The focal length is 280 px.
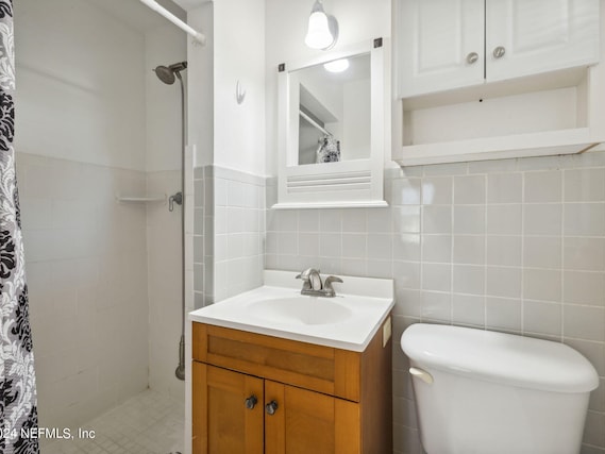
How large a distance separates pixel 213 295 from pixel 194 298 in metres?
0.10

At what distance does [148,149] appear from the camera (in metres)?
1.81

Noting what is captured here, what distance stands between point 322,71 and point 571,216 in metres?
1.15

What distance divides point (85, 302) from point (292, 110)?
4.84 feet

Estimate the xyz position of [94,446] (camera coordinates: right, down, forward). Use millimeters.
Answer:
(-1004, 1061, 1417)

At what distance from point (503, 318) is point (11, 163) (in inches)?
61.6

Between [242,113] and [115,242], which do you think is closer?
[242,113]

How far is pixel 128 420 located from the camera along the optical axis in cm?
158

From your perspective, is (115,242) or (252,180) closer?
(252,180)

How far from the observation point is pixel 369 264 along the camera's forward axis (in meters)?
1.24

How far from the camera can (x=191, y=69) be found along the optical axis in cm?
119

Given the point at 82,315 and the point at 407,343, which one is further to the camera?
the point at 82,315

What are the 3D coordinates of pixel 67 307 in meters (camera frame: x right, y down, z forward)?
(-1.17, 0.41, 1.48)

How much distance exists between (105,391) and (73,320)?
46cm

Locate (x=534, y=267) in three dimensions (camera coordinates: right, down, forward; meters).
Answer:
(0.84, 0.15, 0.96)

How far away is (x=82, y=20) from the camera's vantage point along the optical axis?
5.08ft

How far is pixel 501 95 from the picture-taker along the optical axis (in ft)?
3.19

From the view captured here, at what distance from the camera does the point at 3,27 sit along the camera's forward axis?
27.7 inches

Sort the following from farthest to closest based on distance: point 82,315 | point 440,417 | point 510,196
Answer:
point 82,315, point 510,196, point 440,417

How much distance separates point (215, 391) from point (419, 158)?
111 centimetres

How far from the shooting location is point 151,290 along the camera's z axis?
1.80 metres

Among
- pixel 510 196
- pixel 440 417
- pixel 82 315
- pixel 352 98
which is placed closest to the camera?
pixel 440 417

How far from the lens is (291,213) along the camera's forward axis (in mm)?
1402
